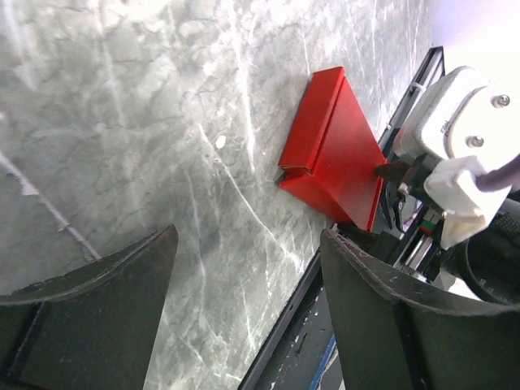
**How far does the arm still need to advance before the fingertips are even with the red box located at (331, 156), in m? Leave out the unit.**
0.081

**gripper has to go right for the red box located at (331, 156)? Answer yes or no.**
yes

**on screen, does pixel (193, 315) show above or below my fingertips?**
below

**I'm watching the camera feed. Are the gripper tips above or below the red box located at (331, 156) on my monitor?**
below

